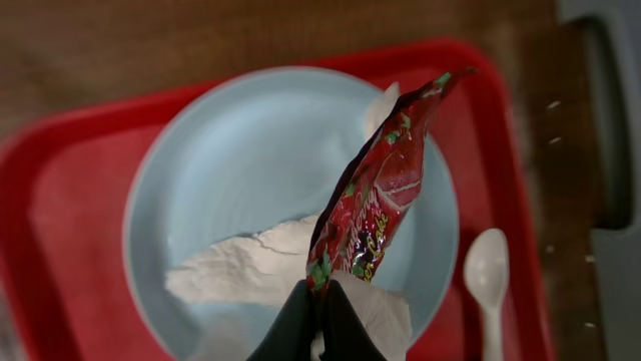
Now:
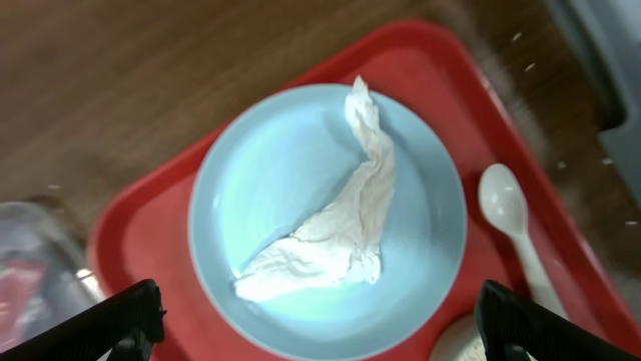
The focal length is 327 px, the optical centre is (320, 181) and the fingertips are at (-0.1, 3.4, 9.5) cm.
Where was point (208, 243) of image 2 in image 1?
[151, 215]
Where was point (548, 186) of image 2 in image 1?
[536, 268]
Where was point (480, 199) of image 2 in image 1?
[467, 261]
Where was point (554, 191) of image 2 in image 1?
[540, 275]
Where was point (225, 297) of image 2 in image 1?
[149, 285]
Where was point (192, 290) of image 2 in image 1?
[110, 265]
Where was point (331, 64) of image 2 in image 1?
[366, 57]
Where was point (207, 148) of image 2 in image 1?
[188, 101]
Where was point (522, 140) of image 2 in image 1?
[527, 214]
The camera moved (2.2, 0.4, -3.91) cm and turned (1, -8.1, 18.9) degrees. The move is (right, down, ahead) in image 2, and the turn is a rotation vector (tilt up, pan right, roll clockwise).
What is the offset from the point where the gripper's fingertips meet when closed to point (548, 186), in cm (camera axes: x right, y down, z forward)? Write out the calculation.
Match in image 1: (536, 268)
Lens distortion: small
With the camera's turn undone = (536, 268) rotated by (-1, 8.1, -18.9) degrees = (631, 193)
Disparity in x = 631 − 548 = 83 px
Pixels from centre = 631 − 320 = 311 px
Depth = (focal length × move right − pixels from centre × move ahead) / disparity = (327 × 2.2 − 311 × (-3.91)) / 83 = (719.4 − (-1216.01)) / 83 = 1935.41 / 83 = 23.3 cm
Right of the camera ≈ 16.4 cm
Down from the camera ≈ 0.3 cm
Offset = (right, down, depth) − fingertips = (16.4, 0.3, 23.3) − (-0.1, 3.4, 9.5) = (16.5, -3.1, 13.8) cm
If I closed now, would that point be between the fingertips? no
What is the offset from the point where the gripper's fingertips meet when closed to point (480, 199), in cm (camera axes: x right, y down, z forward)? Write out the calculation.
Match in image 1: (467, 261)
Lens distortion: small
With the camera's turn undone = (467, 261) rotated by (-1, 8.1, -18.9) degrees = (548, 209)
Disparity in x = 548 − 480 = 68 px
Pixels from centre = 548 − 320 = 228 px
Depth = (focal length × move right − pixels from centre × move ahead) / disparity = (327 × 2.2 − 228 × (-3.91)) / 68 = (719.4 − (-891.48)) / 68 = 1610.88 / 68 = 23.7 cm
Right of the camera = (x − centre x) × depth / focal length = (480 − 320) × 23.7 / 327 = 11.6 cm
Down from the camera = (y − centre y) × depth / focal length = (199 − 181) × 23.7 / 327 = 1.3 cm
Offset = (right, down, depth) − fingertips = (11.6, 1.3, 23.7) − (-0.1, 3.4, 9.5) = (11.7, -2.1, 14.2) cm
If I closed now, would that point be between the fingertips? no
